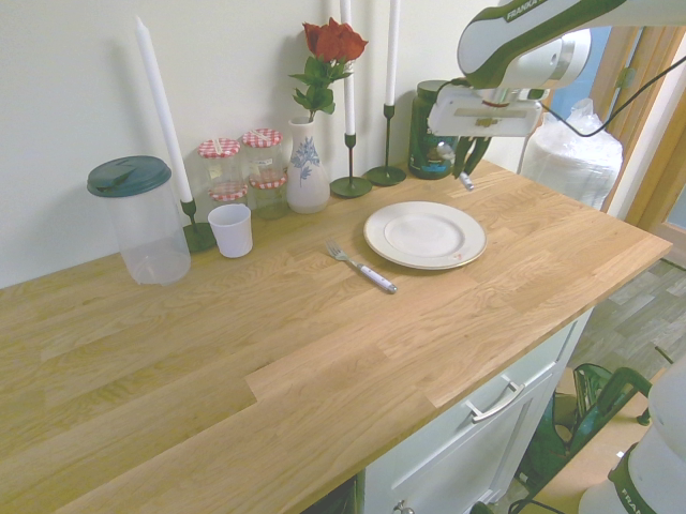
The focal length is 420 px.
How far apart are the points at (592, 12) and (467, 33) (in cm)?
17.1
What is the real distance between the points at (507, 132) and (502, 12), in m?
0.288
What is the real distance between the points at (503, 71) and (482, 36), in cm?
4.9
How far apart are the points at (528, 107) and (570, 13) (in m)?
0.314
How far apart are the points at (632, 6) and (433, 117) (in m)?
0.347
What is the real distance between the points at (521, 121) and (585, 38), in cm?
20.5
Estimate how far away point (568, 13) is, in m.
0.424
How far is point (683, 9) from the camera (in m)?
0.377
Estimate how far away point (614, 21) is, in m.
0.413
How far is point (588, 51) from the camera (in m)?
0.556
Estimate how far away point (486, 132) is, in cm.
75.1
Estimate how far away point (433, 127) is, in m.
0.724
